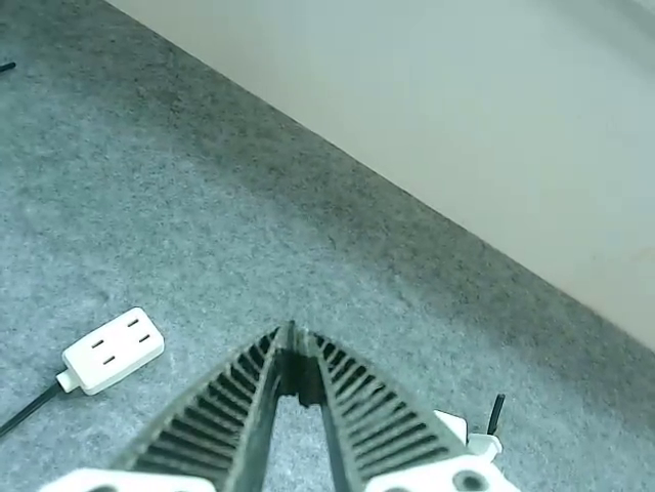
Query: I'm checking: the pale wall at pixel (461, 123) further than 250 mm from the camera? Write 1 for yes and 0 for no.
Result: 1
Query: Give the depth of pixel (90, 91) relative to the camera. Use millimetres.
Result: approximately 371 mm
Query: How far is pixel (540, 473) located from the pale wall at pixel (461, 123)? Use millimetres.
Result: approximately 289 mm
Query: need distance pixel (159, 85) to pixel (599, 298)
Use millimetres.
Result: approximately 468 mm
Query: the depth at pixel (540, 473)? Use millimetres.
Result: approximately 362 mm
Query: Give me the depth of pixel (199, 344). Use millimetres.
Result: approximately 306 mm
